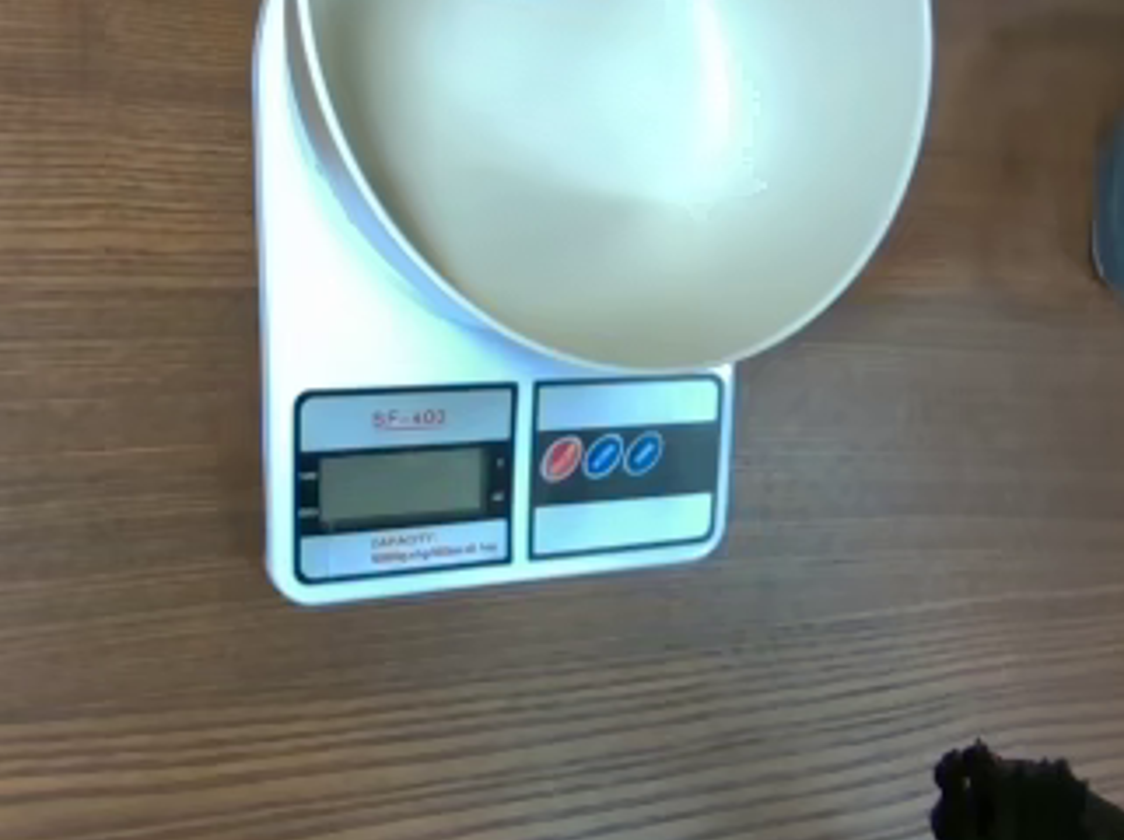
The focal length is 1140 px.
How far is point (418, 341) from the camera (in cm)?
32.3
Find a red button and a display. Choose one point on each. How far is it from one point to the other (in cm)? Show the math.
Red button: at (562, 456), depth ≈ 34.5 cm
Display: at (421, 484), depth ≈ 33.0 cm
Offset in the image plane ≈ 4.3 cm
Depth offset = 34.5 − 33.0 = 1.5 cm
Straight-line distance = √(offset in the image plane² + depth offset²) = √(4.3² + 1.5²) = 4.6 cm
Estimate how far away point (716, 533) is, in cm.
37.1
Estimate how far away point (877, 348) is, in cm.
41.4
